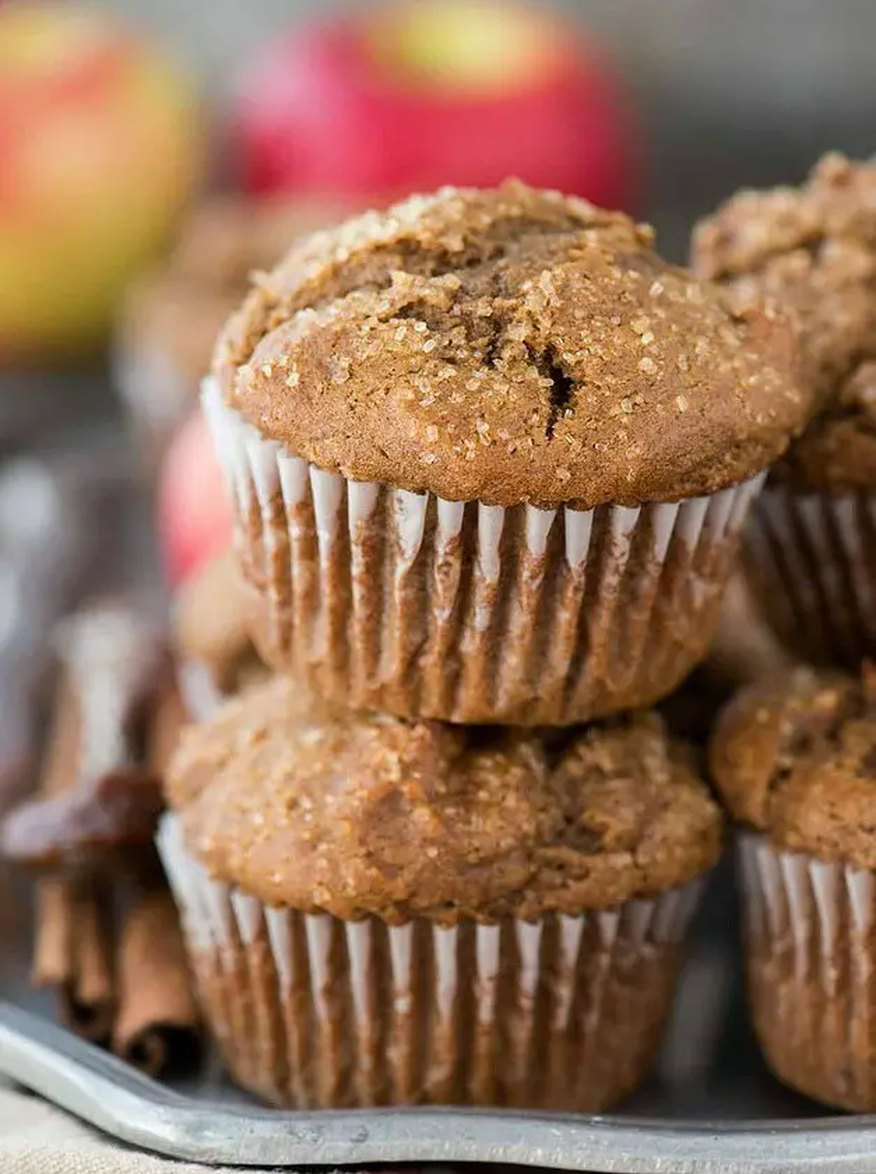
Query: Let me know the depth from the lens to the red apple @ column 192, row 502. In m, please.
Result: Approximately 0.477 m
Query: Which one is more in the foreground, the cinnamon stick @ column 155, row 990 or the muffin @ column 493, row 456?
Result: The muffin
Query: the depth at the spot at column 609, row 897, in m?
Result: Approximately 0.318 m
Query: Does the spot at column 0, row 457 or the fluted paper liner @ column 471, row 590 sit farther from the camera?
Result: The spot at column 0, row 457
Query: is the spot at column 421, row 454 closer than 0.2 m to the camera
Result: No
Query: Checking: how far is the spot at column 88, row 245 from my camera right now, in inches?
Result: Approximately 25.9 in
